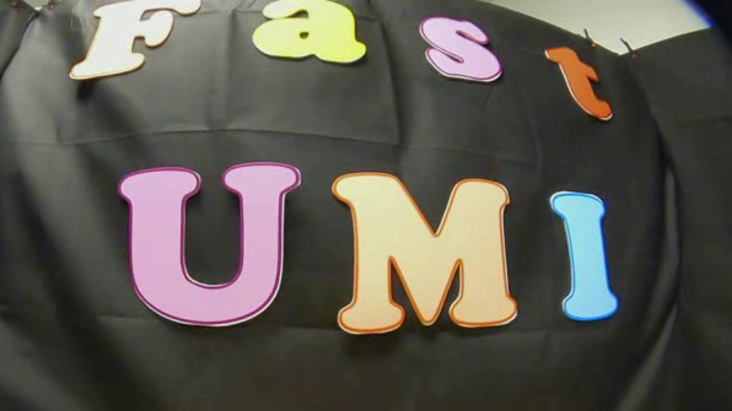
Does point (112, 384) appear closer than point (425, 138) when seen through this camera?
Yes

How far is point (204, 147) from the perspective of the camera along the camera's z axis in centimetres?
69.1

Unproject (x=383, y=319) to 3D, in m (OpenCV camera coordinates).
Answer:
(0.035, 0.212, 0.636)

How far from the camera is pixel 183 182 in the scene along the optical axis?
647mm

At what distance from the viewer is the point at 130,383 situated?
0.525 m

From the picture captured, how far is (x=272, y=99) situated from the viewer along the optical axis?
0.764m

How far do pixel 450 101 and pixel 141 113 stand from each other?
65.2cm

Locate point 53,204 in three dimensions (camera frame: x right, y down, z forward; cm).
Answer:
(-58.4, -3.8, 58.4)

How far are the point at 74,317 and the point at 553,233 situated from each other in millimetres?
957

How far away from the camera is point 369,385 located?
0.612 metres

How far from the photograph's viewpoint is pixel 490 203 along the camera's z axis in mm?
746

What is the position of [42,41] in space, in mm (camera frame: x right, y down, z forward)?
(-837, -647, 784)

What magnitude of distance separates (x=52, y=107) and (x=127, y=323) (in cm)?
62.0

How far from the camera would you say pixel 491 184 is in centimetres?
76.2

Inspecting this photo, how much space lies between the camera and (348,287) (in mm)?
641

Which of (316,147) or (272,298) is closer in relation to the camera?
(272,298)

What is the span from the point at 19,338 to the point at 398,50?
1.090 meters

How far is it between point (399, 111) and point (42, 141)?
0.760 metres

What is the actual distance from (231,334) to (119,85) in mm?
677

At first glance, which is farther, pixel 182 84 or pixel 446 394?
pixel 182 84

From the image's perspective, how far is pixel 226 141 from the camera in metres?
0.703
